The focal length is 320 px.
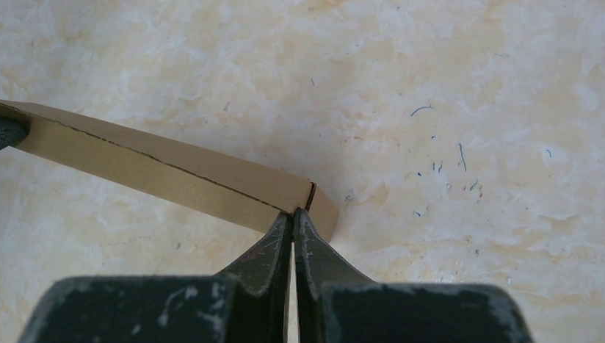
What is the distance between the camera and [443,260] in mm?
257

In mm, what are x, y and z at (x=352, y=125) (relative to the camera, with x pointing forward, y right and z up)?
(294, 46, 43)

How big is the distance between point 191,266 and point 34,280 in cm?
18.1

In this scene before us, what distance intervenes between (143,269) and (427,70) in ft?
1.079

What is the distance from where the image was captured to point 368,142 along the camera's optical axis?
0.288m

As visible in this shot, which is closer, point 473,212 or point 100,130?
point 100,130

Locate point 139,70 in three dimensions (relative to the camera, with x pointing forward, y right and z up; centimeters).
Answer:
(35.5, -18.4, 11.4)

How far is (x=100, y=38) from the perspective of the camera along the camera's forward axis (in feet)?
1.234

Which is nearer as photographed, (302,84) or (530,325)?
(530,325)

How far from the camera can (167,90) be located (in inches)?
13.48

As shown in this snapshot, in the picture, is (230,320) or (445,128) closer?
(230,320)

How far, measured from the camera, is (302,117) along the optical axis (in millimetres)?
306

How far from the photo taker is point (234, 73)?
0.330 meters

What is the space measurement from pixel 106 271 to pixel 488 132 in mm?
382

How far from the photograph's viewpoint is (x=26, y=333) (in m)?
0.030

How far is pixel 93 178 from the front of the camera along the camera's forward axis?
339 millimetres

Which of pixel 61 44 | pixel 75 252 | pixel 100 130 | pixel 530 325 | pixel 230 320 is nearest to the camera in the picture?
pixel 230 320

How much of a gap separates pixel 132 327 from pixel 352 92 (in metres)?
0.292

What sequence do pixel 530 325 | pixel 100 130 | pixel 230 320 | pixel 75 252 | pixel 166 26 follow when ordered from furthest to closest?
pixel 166 26 > pixel 75 252 > pixel 530 325 > pixel 100 130 > pixel 230 320

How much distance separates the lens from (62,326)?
30 millimetres

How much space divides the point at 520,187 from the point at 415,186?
0.270ft

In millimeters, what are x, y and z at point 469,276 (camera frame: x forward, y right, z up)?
(251, 133, -84)

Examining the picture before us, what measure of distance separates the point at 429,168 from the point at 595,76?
15.5cm
